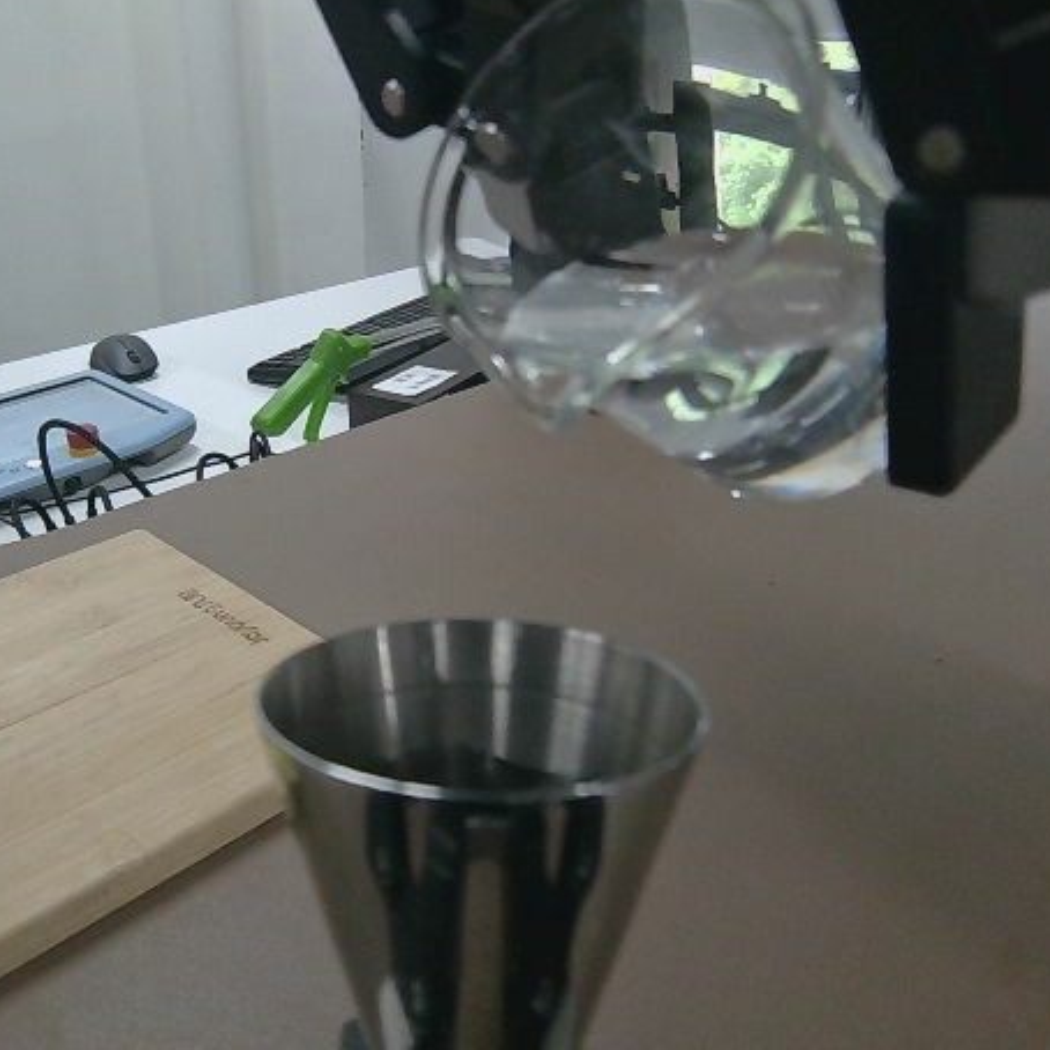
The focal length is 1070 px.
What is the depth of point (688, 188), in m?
0.141
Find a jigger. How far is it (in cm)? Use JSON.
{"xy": [484, 771], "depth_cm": 13.6}
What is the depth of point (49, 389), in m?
1.161
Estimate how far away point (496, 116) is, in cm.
16.0
